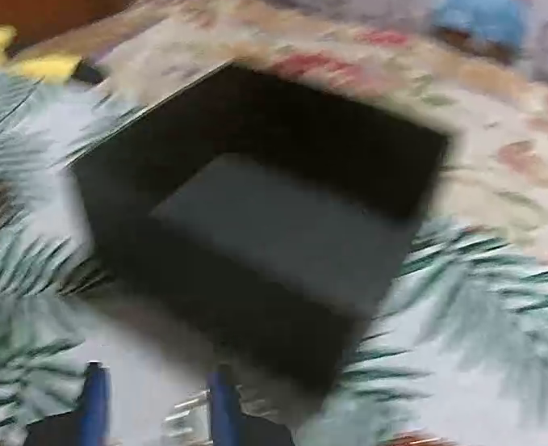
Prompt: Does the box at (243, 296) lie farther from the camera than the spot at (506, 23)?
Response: no

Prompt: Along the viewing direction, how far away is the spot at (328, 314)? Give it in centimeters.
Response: 15 centimeters

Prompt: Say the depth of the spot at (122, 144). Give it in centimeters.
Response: 21 centimeters

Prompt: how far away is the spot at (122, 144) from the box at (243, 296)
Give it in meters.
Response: 0.09 meters

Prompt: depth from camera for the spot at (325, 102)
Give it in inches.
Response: 10 inches

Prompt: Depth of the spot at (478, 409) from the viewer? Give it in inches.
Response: 7 inches

